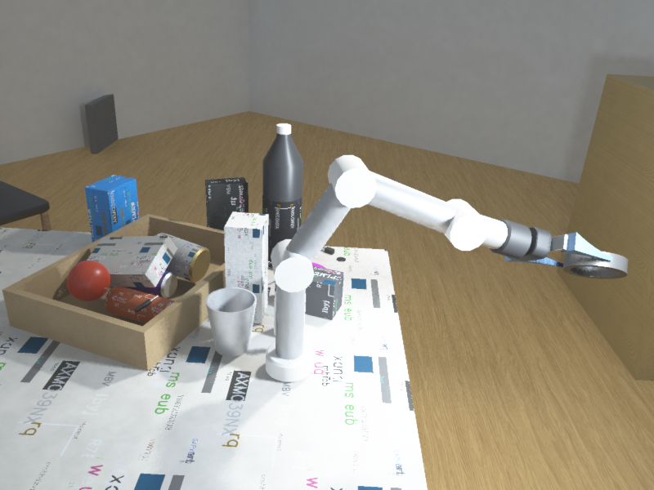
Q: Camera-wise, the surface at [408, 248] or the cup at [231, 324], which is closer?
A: cup at [231, 324]
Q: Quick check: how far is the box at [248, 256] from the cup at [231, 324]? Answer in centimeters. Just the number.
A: 13.5
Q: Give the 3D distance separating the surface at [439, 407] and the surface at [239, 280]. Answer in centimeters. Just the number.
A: 103.3
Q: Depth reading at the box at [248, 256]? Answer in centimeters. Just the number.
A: 101.7
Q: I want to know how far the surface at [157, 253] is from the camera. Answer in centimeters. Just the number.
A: 105.3
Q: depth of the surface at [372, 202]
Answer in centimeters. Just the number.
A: 83.2
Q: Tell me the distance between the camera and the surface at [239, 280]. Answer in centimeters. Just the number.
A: 103.9
